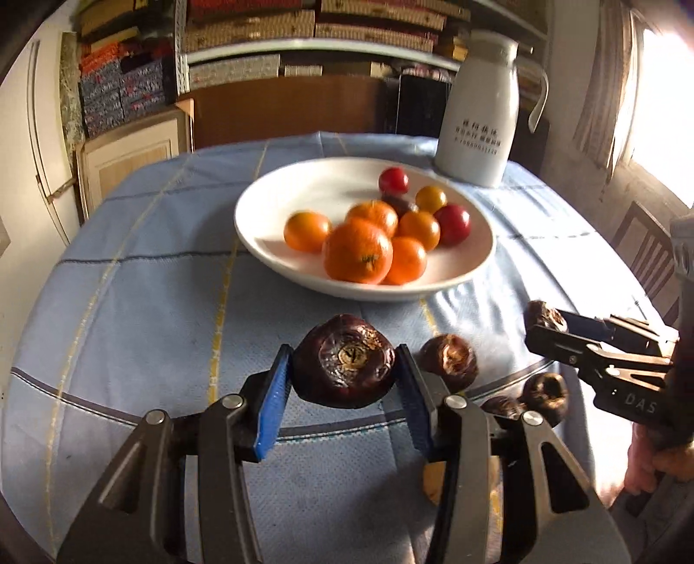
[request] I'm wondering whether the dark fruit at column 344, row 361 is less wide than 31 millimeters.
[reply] No.
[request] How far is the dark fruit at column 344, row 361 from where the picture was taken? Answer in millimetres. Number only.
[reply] 107
